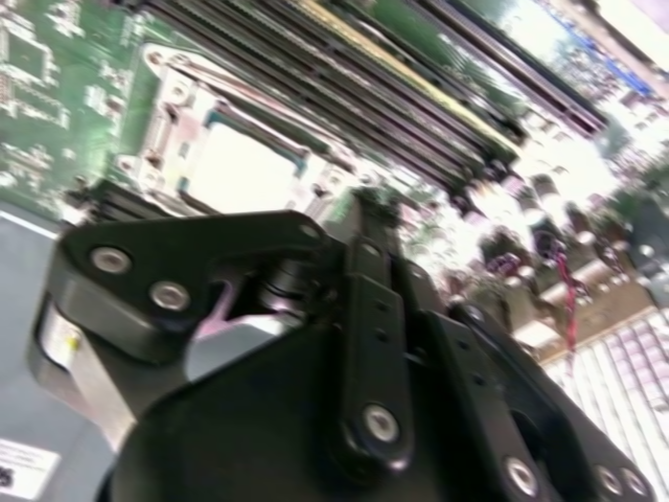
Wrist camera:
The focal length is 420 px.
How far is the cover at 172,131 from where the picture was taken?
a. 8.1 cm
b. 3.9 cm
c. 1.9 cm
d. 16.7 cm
d. 16.7 cm
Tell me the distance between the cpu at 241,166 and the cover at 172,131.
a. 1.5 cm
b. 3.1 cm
b. 3.1 cm
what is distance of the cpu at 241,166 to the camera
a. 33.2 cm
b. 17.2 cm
b. 17.2 cm
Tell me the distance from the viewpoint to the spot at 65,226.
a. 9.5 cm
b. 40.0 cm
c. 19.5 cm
c. 19.5 cm
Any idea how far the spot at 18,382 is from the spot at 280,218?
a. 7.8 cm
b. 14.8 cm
b. 14.8 cm
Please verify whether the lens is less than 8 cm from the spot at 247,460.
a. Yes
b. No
a. Yes
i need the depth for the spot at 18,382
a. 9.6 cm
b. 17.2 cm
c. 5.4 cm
b. 17.2 cm
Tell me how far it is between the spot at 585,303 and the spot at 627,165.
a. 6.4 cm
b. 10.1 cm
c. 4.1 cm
a. 6.4 cm
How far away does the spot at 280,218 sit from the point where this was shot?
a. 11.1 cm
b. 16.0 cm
a. 11.1 cm
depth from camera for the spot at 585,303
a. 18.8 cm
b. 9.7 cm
a. 18.8 cm
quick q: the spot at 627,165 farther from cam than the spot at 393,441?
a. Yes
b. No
a. Yes
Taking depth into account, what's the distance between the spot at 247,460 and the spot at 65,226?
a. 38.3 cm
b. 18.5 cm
b. 18.5 cm
